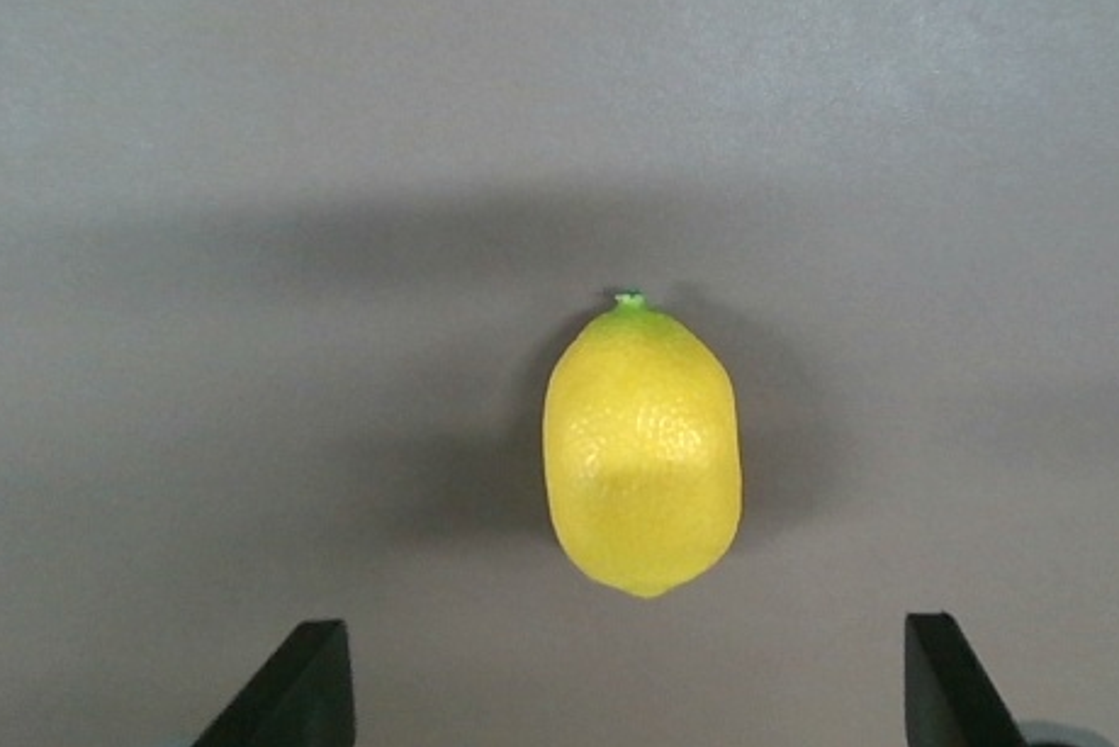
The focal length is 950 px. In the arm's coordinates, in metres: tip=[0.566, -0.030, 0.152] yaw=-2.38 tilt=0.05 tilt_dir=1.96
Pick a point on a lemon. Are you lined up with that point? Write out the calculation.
Lemon: pixel (643, 451)
Where the gripper would land: (655, 440)
Error right in the picture ≈ -0.003 m
Error up in the picture ≈ -0.003 m
Picture right, in the arm's axes = (cos(yaw), sin(yaw)) = (cos(-2.38), sin(-2.38)) = (-0.724, -0.690)
Picture up, in the arm's axes = (-sin(yaw), cos(yaw)) = (0.690, -0.724)
Move = error right · picture right + error up · picture up = -0.003 · (-0.724, -0.690) + (-0.003) · (0.690, -0.724) = (0.000, 0.004) m
Target = tip + move = (0.566, -0.030) + (0.000, 0.004) = (0.566, -0.026) m
Distance to move = √(0.000² + 0.004²) = 0.004 m
Lined up (within 0.02 m)? 0.004 < 0.02, so yes
